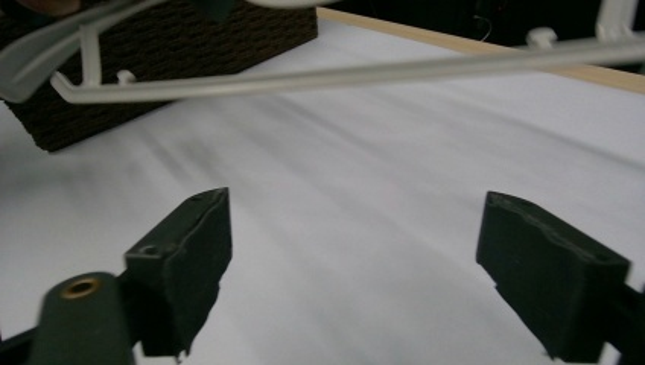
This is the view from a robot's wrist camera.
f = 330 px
estimated depth of the spot at (137,183) = 29.0 cm
the spot at (256,40) observed depth = 43.0 cm
the spot at (607,206) distance from viewpoint = 22.6 cm
the spot at (294,169) camera distance = 28.4 cm
depth diff the spot at (343,218) - the spot at (496,269) = 14.9 cm
measured depth of the spot at (559,279) = 7.0 cm
the spot at (496,269) distance from the spot at (607,206) = 20.1 cm
Euclidean distance the spot at (559,279) to the spot at (137,183) = 30.7 cm
